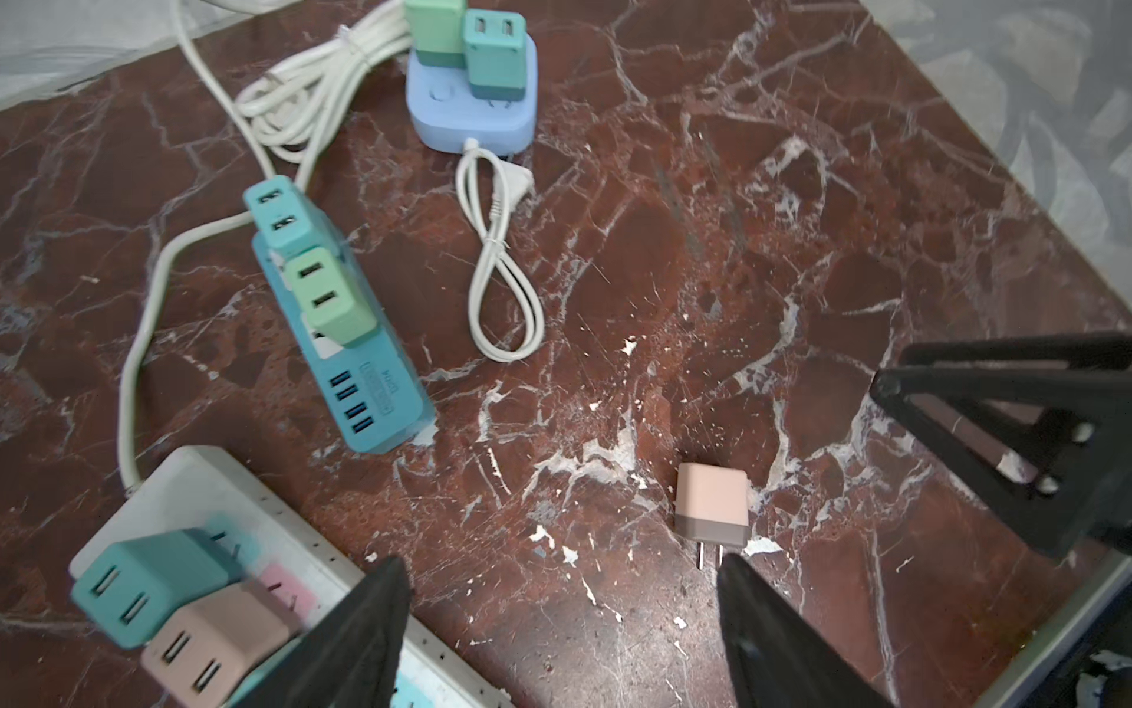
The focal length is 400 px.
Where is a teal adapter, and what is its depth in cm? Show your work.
Position in the image: (151, 573)
Opposite edges: (126, 540), (174, 610)
Apparent size = √((174 − 126)² + (610 − 540)²) = 85 px
Physical size ≈ 3.9 cm
Distance = focal length × physical size / apparent size = 400 × 3.9 / 85 = 18.4 cm
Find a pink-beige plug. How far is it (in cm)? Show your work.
Position in the image: (713, 520)
Opposite edges: (675, 516), (748, 516)
Apparent size = 748 − 675 = 73 px
Physical size ≈ 4.6 cm
Distance = focal length × physical size / apparent size = 400 × 4.6 / 73 = 25.2 cm
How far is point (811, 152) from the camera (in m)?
0.359
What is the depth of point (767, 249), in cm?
33.2
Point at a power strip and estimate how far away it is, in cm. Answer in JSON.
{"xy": [202, 490], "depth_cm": 22.7}
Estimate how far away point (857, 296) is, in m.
0.329
